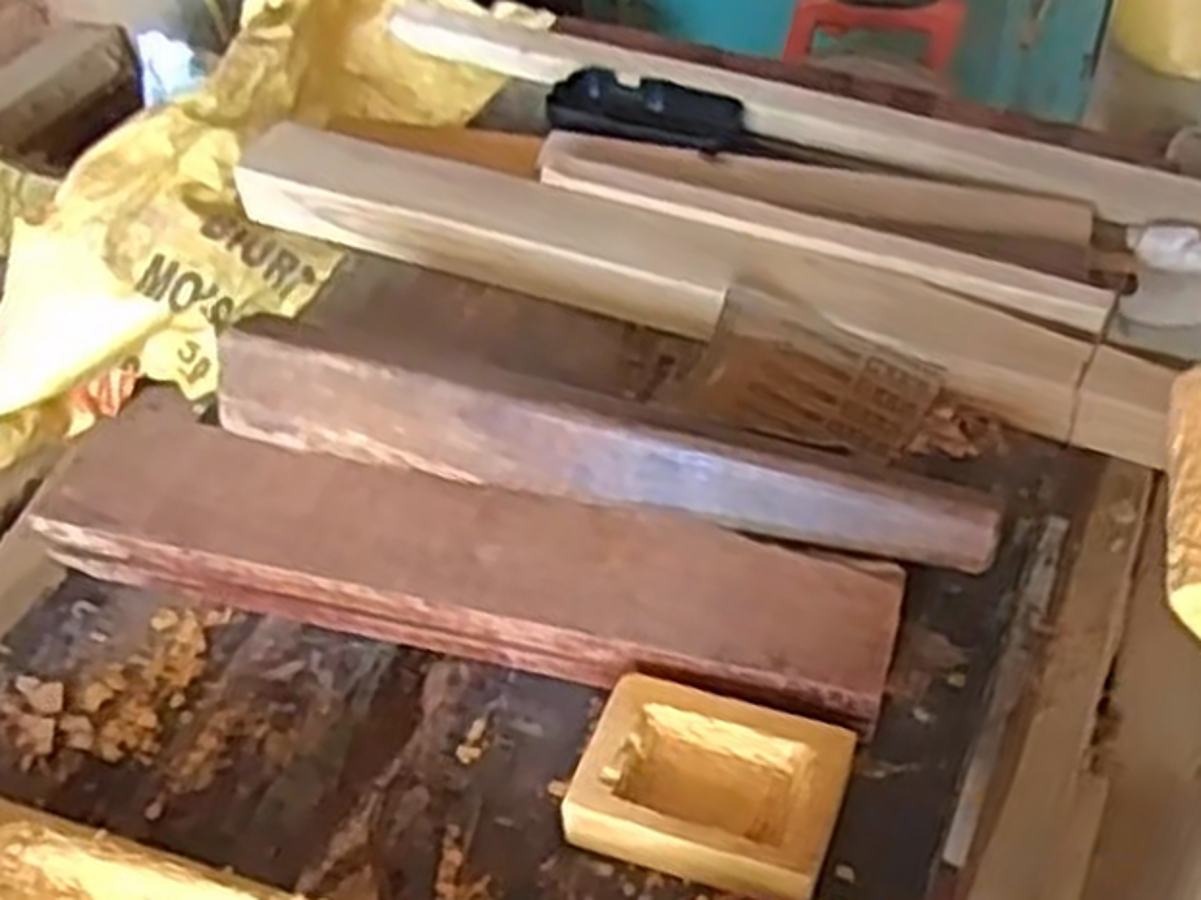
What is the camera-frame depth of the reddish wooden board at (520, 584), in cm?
58.0
